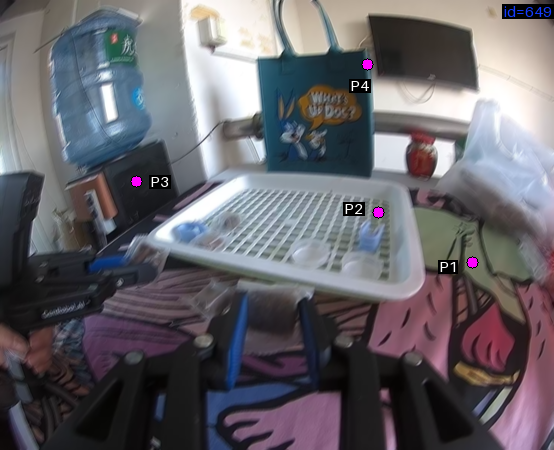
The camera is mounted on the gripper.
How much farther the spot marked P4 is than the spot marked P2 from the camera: 54 mm.
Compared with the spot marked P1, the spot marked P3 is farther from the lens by 267 mm.
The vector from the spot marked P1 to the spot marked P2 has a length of 154 mm.
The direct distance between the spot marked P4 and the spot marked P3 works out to 571 mm.
